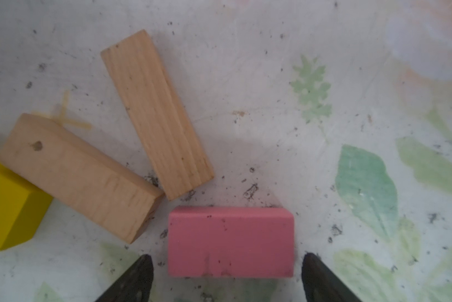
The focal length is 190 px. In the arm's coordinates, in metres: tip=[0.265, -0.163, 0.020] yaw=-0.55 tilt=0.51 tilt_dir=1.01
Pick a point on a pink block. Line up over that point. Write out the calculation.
Pink block: pixel (236, 242)
Where the gripper would land: (227, 267)
Offset right in the image: about 0.004 m
Offset up in the image: about 0.014 m
Image right, in the arm's axes = (cos(yaw), sin(yaw)) = (cos(-0.55), sin(-0.55)) = (0.853, -0.523)
Image up, in the arm's axes = (-sin(yaw), cos(yaw)) = (0.523, 0.853)
Move = offset right * image right + offset up * image up = 0.004 * (0.853, -0.523) + 0.014 * (0.523, 0.853) = (0.011, 0.010) m
New position = tip + move = (0.265, -0.163) + (0.011, 0.010) = (0.276, -0.153) m
Distance to move = sqrt(0.011^2 + 0.010^2) = 0.015 m
Lined up before the move (within 0.02 m)? 0.015 < 0.02, so yes
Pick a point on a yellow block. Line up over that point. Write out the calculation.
Yellow block: pixel (10, 204)
Where the gripper would land: (227, 267)
Offset right in the image: about -0.102 m
Offset up in the image: about 0.031 m
Image right, in the arm's axes = (cos(yaw), sin(yaw)) = (cos(-0.55), sin(-0.55)) = (0.853, -0.523)
Image up, in the arm's axes = (-sin(yaw), cos(yaw)) = (0.523, 0.853)
Move = offset right * image right + offset up * image up = -0.102 * (0.853, -0.523) + 0.031 * (0.523, 0.853) = (-0.071, 0.080) m
New position = tip + move = (0.265, -0.163) + (-0.071, 0.080) = (0.194, -0.083) m
Distance to move = sqrt((-0.071)^2 + 0.080^2) = 0.107 m
Lined up before the move (within 0.02 m)? 0.107 >= 0.02, so no
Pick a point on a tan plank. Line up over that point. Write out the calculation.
Tan plank: pixel (131, 59)
Where the gripper would land: (227, 267)
Offset right in the image: about -0.046 m
Offset up in the image: about 0.096 m
Image right, in the arm's axes = (cos(yaw), sin(yaw)) = (cos(-0.55), sin(-0.55)) = (0.853, -0.523)
Image up, in the arm's axes = (-sin(yaw), cos(yaw)) = (0.523, 0.853)
Move = offset right * image right + offset up * image up = -0.046 * (0.853, -0.523) + 0.096 * (0.523, 0.853) = (0.011, 0.106) m
New position = tip + move = (0.265, -0.163) + (0.011, 0.106) = (0.276, -0.057) m
Distance to move = sqrt(0.011^2 + 0.106^2) = 0.107 m
Lined up before the move (within 0.02 m)? 0.107 >= 0.02, so no
